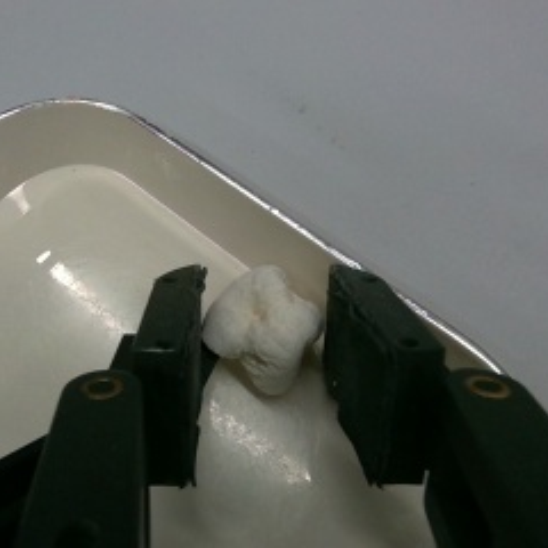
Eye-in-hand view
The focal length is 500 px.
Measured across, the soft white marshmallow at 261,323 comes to 22mm.
